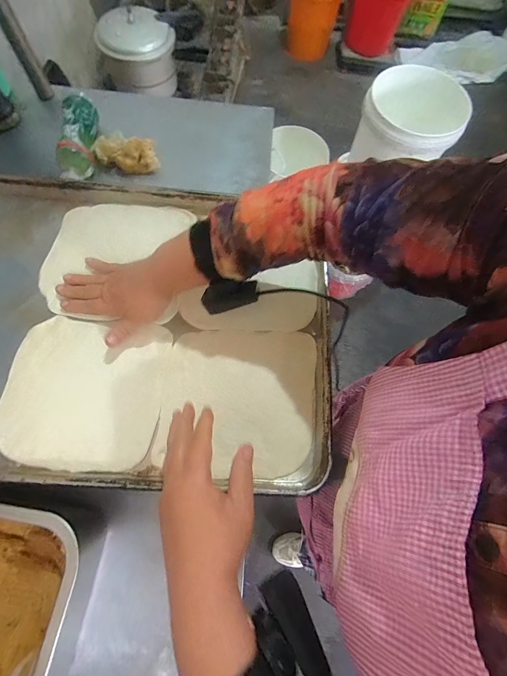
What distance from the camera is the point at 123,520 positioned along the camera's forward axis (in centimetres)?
46.5

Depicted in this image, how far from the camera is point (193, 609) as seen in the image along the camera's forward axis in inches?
8.76

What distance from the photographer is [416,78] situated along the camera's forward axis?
1050 millimetres

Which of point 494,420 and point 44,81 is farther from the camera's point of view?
point 44,81

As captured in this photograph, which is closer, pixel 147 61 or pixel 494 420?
pixel 494 420

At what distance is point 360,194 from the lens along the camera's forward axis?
261 millimetres

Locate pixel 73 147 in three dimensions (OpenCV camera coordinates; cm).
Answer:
(-35.2, -37.1, 60.6)

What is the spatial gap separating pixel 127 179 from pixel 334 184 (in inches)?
22.60

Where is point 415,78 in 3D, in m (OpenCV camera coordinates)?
(0.545, -0.875, 1.046)

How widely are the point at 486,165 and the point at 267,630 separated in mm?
363

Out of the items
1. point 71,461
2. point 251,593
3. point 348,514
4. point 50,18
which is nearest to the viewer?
point 348,514

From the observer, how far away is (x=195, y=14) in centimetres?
143.3

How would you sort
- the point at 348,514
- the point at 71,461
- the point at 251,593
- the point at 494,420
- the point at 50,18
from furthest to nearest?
1. the point at 50,18
2. the point at 251,593
3. the point at 71,461
4. the point at 348,514
5. the point at 494,420

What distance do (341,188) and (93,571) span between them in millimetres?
576

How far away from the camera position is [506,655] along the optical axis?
6.01 inches

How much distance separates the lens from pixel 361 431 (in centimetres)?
29.9

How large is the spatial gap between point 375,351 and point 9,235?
1308mm

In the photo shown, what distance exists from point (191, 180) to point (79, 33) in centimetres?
116.2

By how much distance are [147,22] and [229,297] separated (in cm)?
138.9

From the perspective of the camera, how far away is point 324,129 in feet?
6.23

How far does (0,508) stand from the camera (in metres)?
0.33

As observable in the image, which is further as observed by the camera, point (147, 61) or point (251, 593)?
point (147, 61)

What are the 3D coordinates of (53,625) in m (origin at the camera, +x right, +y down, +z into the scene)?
(-0.198, 0.284, 0.307)
